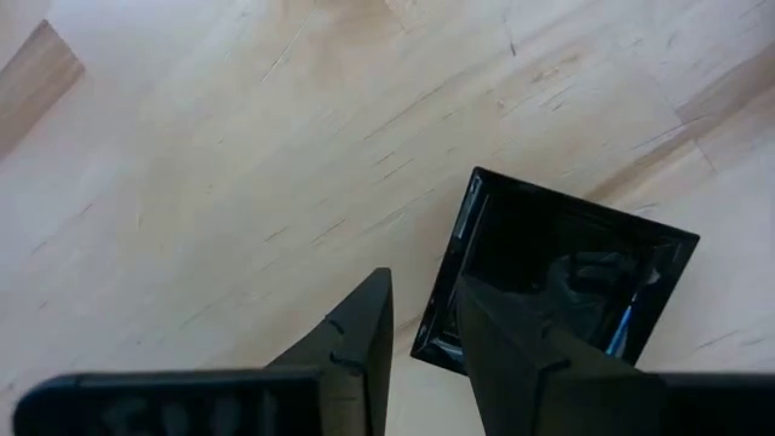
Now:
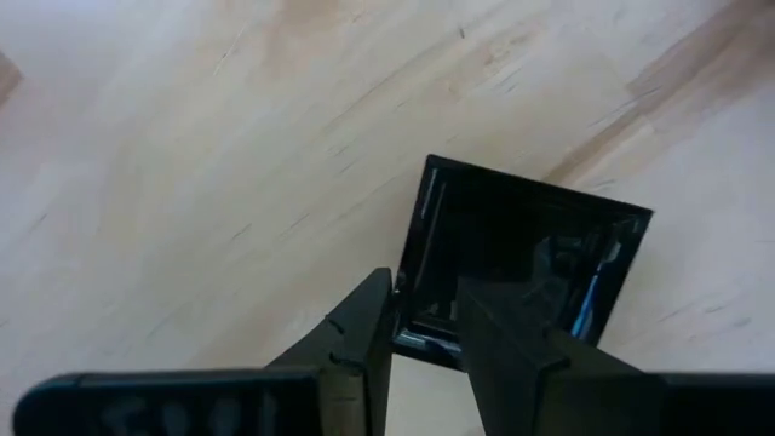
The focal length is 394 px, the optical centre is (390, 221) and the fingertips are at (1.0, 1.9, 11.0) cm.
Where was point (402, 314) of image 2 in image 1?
[435, 324]
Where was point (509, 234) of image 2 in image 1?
[550, 250]
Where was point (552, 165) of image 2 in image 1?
[595, 184]
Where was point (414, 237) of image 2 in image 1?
[453, 248]
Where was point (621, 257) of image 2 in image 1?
[663, 280]
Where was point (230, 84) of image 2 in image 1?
[278, 90]
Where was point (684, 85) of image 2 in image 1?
[735, 113]
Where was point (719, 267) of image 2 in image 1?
[765, 297]
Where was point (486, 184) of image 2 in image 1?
[529, 199]
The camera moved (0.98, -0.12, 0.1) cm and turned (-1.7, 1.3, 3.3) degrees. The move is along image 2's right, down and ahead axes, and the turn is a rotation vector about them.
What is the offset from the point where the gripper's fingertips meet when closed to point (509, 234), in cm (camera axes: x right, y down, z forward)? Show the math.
Match in image 1: (550, 250)
Lens distortion: small
With the camera's turn undone = (550, 250) rotated by (1.7, -1.3, -3.3) degrees = (541, 229)
Parallax in x = 541 − 509 = 32 px
Pixels from centre = 541 − 390 = 151 px
Depth = (focal length × move right − pixels from centre × move ahead) / parallax = (394 × 0.98 − 151 × 0.1) / 32 = (386.12 − 15.1) / 32 = 371.02 / 32 = 11.6 cm
Right of the camera = (x − centre x) × depth / focal length = (509 − 390) × 11.6 / 394 = 3.5 cm
Down from the camera = (y − centre y) × depth / focal length = (234 − 221) × 11.6 / 394 = 0.4 cm
From the fingertips = (right, down, depth) − fingertips = (3.5, 0.4, 11.6) − (1.0, 1.9, 11.0) = (2.5, -1.5, 0.6) cm
If I closed now, would that point be between the fingertips? maybe
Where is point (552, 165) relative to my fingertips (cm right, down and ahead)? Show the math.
Match in image 1: (595, 184)
Lens distortion: small
With the camera's turn undone = (595, 184) rotated by (1.7, -1.3, -3.3) degrees = (582, 161)
Parallax in x = 582 − 552 = 30 px
Pixels from centre = 582 − 390 = 192 px
Depth = (focal length × move right − pixels from centre × move ahead) / parallax = (394 × 0.98 − 192 × 0.1) / 30 = (386.12 − 19.2) / 30 = 366.92 / 30 = 12.2 cm
Right of the camera = (x − centre x) × depth / focal length = (552 − 390) × 12.2 / 394 = 5.0 cm
Down from the camera = (y − centre y) × depth / focal length = (165 − 221) × 12.2 / 394 = -1.7 cm
From the fingertips = (right, down, depth) − fingertips = (5.0, -1.7, 12.2) − (1.0, 1.9, 11.0) = (4.0, -3.6, 1.2) cm
If I closed now, would that point be between the fingertips? no
